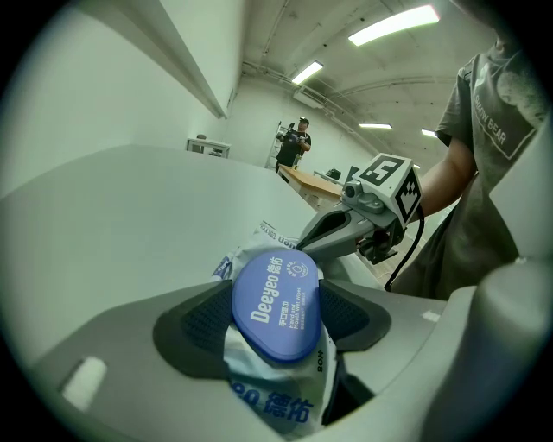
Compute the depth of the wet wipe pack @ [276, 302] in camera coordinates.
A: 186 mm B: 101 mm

B: 101 mm

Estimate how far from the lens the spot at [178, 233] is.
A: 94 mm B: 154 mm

B: 154 mm

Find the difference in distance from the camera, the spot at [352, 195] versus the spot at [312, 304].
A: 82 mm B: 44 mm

A: 82 mm

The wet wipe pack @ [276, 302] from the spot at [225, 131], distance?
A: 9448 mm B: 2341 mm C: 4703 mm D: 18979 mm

C: 4703 mm

